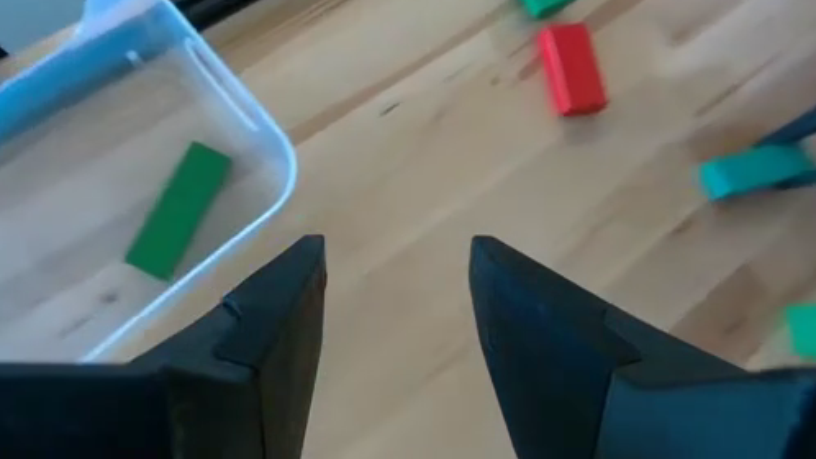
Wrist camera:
Horizontally speaking, is the red cube at (567, 49) between the green block at (154, 253) and the right edge of the image?
Yes
Suppose the green block at (154, 253) is centered in the frame; which way should the camera turn to center the red cube at (567, 49) instead, right or left?
Right
